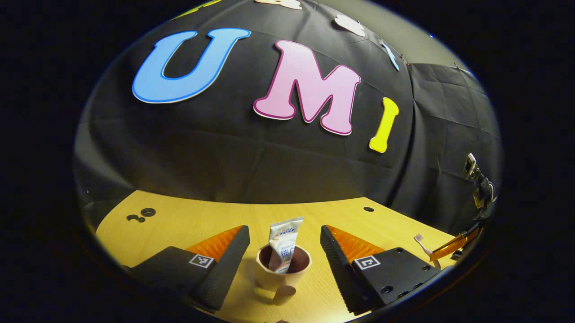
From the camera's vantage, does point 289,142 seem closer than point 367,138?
Yes

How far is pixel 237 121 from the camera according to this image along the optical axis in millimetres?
336

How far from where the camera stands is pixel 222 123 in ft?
1.062

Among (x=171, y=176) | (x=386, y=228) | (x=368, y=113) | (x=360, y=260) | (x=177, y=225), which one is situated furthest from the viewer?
(x=368, y=113)

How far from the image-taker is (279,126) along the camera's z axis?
381mm

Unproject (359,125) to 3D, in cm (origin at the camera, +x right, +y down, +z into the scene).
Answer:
(27.5, -17.6, 48.3)

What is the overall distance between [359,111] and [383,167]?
389 millimetres

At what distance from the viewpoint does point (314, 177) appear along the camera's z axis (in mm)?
498

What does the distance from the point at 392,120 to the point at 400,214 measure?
0.525 m

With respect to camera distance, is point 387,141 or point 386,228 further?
point 387,141

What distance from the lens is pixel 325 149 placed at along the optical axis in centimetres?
46.7

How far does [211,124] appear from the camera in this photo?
0.313 meters

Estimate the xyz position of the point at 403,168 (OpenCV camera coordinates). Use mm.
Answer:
(760, 17, 721)

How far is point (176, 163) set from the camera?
0.315 m

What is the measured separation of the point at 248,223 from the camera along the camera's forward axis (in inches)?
13.80

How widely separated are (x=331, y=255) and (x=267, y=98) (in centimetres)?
38.4

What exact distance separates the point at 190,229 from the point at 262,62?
1.689ft
